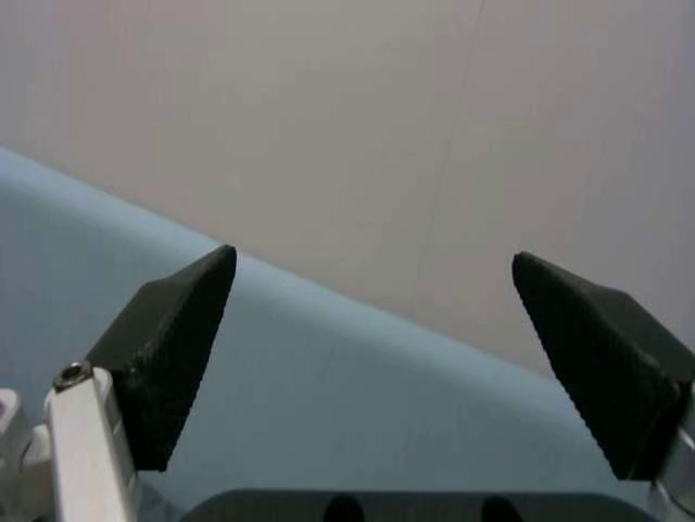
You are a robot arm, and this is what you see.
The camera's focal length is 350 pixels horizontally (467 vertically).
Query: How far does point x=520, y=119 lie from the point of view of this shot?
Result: Approx. 66.1 centimetres
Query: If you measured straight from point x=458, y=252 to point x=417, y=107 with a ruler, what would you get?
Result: Approx. 23.4 centimetres
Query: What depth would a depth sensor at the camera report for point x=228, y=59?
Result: Approx. 72.3 centimetres
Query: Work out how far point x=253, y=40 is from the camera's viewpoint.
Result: Approx. 71.4 centimetres
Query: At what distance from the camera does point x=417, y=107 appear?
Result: Approx. 69.0 centimetres
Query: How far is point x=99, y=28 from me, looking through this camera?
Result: Approx. 74.5 centimetres
